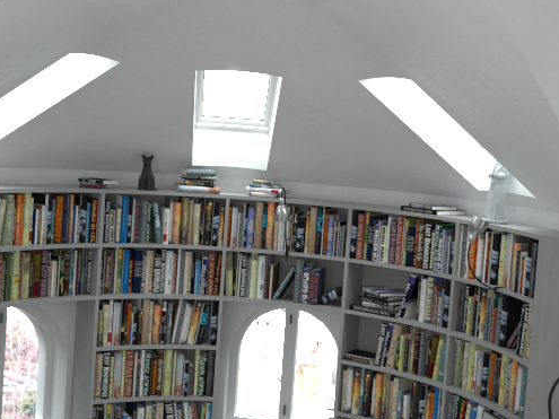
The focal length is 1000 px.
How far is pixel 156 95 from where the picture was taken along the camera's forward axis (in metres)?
6.75

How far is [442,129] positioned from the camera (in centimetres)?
671

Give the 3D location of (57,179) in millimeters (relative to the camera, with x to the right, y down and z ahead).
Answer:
(-1625, -224, 7358)

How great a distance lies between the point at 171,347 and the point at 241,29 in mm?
2595

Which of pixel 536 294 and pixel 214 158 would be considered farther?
pixel 214 158

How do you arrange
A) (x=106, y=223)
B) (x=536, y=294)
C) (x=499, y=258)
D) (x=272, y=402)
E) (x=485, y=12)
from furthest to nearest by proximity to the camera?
1. (x=272, y=402)
2. (x=106, y=223)
3. (x=499, y=258)
4. (x=536, y=294)
5. (x=485, y=12)

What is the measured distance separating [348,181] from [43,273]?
235 centimetres

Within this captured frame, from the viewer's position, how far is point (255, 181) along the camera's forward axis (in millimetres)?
7577

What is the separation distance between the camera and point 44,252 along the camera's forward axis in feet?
23.1

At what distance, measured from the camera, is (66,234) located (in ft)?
23.3

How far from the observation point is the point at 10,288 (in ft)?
22.5

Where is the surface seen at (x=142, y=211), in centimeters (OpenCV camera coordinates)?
(-101, 2, 740)

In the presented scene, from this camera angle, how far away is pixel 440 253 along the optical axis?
22.6 feet

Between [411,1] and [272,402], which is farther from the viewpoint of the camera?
[272,402]

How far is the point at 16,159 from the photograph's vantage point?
6999 mm

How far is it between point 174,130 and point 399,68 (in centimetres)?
204

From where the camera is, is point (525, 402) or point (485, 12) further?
point (525, 402)

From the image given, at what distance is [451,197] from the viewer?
7248 millimetres

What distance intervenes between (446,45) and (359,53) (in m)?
1.56

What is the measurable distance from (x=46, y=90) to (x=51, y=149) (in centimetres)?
70

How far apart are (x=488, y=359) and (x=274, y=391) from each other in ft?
84.3

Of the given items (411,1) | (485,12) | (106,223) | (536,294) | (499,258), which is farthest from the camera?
(106,223)

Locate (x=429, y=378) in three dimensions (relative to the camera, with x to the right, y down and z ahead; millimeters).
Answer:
(1056, 1190, 7029)
